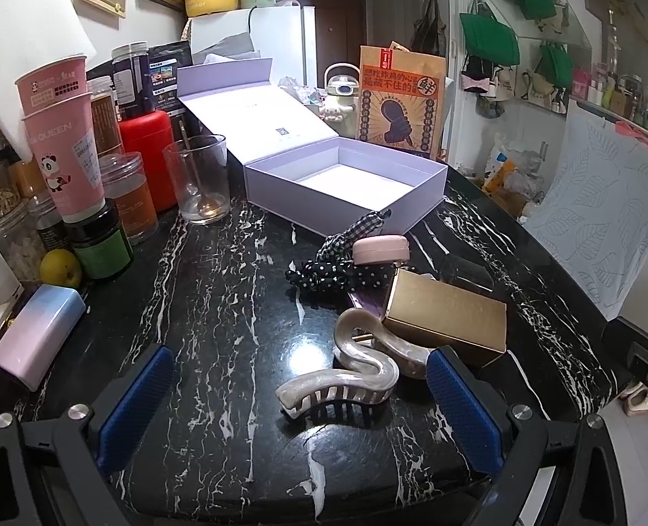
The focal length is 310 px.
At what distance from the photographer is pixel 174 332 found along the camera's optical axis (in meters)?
0.245

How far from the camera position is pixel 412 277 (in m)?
0.223

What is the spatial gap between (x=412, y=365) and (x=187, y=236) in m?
0.315

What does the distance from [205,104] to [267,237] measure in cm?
29.4

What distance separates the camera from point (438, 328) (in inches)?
7.95

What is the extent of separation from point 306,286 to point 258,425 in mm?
132

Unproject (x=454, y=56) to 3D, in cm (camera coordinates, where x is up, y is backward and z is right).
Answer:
(139.5, -160.2, 92.9)

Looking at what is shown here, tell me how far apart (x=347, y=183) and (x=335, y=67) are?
0.373m

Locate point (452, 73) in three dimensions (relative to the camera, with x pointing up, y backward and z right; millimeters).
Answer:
(1289, -1674, 919)

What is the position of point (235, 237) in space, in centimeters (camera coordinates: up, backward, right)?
(3.2, -36.9, -11.0)

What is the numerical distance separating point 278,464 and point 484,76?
2314 mm

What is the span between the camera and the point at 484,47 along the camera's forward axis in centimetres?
140.5

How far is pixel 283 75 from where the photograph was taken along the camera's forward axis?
1.052 metres

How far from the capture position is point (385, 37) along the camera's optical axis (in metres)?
2.707

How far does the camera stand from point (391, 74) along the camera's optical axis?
0.447 metres

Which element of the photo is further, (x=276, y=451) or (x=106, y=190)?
(x=106, y=190)

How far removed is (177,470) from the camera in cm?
14.9

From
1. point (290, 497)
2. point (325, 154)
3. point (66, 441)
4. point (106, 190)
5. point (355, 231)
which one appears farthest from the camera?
point (325, 154)

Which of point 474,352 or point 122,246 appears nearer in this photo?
point 474,352

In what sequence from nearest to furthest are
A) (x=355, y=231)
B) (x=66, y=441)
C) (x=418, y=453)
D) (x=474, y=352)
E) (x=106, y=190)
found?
(x=66, y=441)
(x=418, y=453)
(x=474, y=352)
(x=355, y=231)
(x=106, y=190)

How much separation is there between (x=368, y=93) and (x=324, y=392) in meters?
0.490

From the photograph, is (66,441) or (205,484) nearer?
(66,441)

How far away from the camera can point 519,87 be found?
174.8 cm
